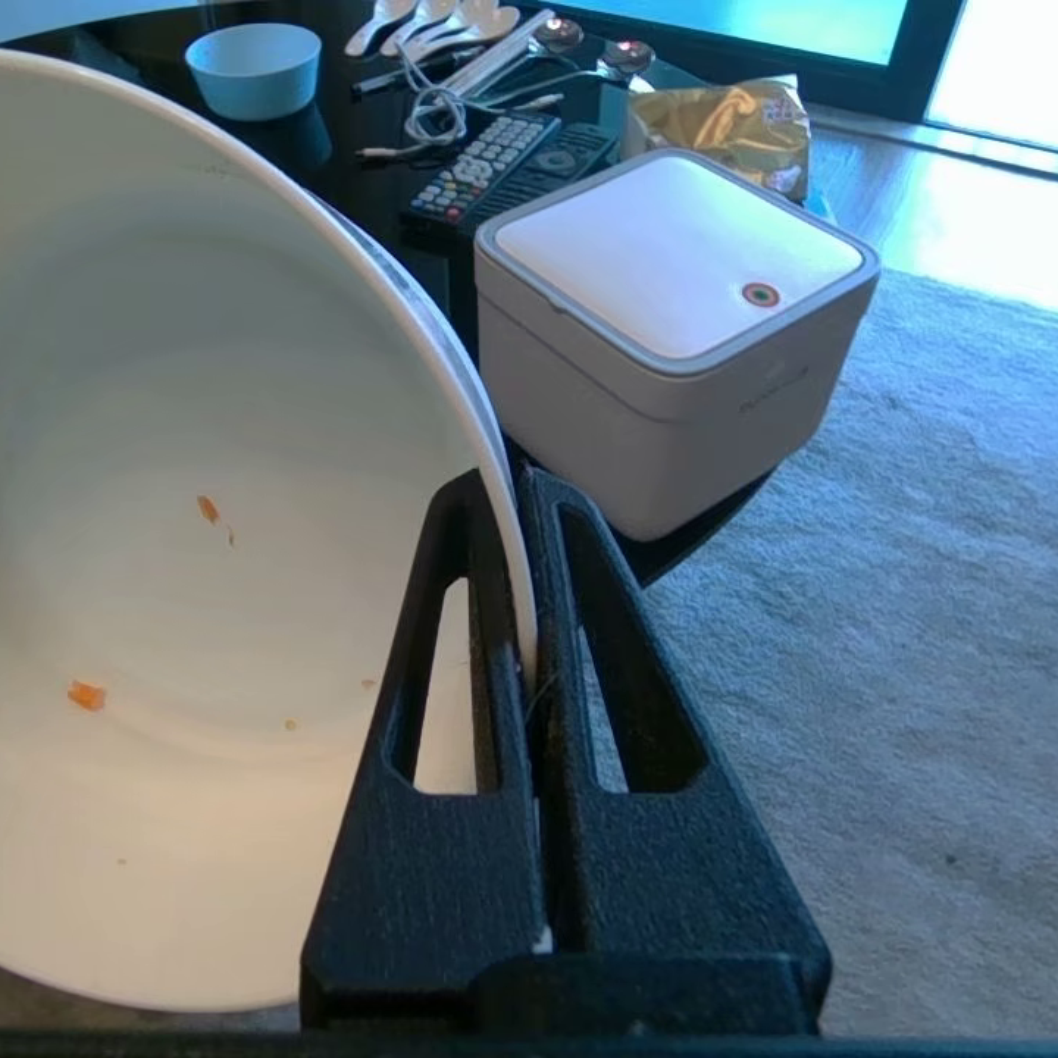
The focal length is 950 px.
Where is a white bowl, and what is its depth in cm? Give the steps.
Pixel: (252, 60)
Edges: (193, 72), (316, 72)
Size in pixels = 316 − 193 = 123 px
Physical size ≈ 10.6 cm
Depth = focal length × physical size / size in pixels = 950 × 10.6 / 123 = 81.9 cm
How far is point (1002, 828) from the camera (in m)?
0.83
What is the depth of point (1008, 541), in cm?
105.9
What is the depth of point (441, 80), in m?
0.90
